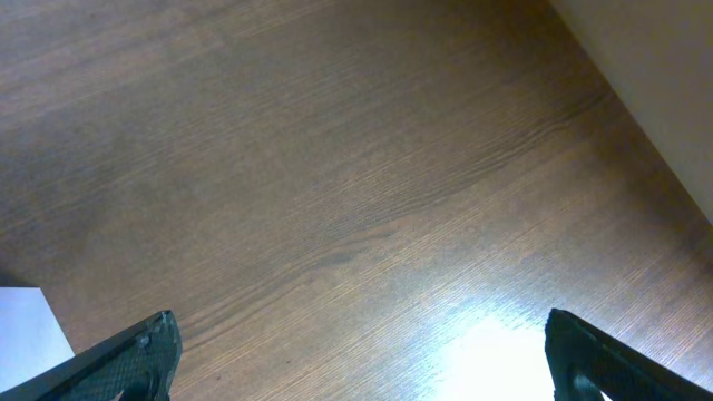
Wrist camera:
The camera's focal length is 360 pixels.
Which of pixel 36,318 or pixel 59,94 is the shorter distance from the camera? pixel 36,318
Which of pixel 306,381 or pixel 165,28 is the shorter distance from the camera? pixel 306,381
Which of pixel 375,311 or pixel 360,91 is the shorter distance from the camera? pixel 375,311
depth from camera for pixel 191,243 around 13.7 inches
